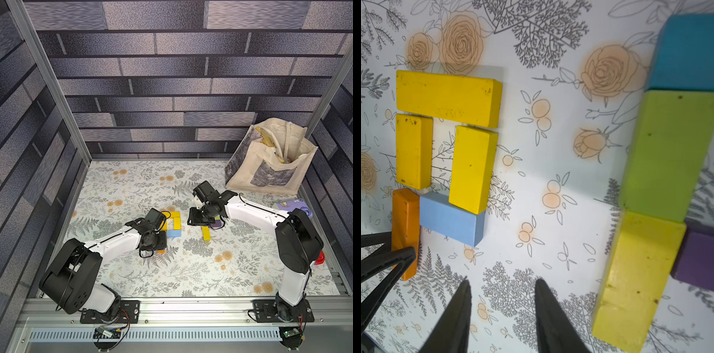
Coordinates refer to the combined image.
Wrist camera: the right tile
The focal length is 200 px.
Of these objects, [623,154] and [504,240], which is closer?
[623,154]

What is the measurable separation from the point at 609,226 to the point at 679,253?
36 millimetres

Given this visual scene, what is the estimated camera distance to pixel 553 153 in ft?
0.467

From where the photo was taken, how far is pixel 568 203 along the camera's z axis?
0.147 m

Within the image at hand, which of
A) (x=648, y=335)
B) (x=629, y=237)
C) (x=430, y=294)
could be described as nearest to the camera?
(x=629, y=237)

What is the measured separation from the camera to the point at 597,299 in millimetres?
154

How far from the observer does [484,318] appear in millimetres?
188

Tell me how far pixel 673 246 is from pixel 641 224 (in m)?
0.018

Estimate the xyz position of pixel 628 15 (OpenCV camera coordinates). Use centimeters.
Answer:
(4.7, -8.1, 11.9)

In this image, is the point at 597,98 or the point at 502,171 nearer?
the point at 597,98

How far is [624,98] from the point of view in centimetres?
12.7

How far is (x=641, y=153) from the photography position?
0.117 meters

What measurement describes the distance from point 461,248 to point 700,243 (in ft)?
0.554

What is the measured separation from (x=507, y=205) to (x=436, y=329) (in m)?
0.103

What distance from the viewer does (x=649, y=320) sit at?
0.134 meters

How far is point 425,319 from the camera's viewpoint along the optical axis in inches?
8.38

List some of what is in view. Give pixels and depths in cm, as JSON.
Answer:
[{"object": "yellow-green block", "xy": [636, 274], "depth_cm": 13.1}, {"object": "lime green block", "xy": [670, 153], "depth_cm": 11.5}, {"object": "crosswise yellow block", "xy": [446, 97], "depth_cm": 13.8}]

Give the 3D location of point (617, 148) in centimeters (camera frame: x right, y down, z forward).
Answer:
(4.7, -1.6, 13.3)
